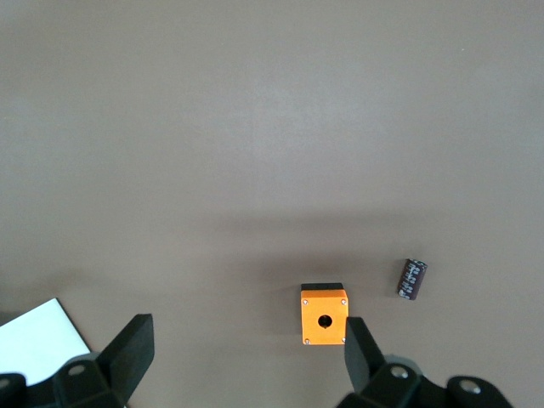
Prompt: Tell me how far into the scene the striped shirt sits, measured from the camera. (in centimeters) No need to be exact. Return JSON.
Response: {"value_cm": null}

